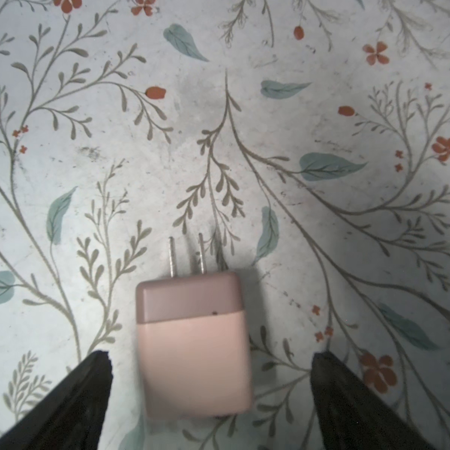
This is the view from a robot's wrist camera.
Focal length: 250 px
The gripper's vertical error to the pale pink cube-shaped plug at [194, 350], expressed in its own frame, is 5 millimetres up.
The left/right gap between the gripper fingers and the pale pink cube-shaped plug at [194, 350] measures 9 millimetres left.
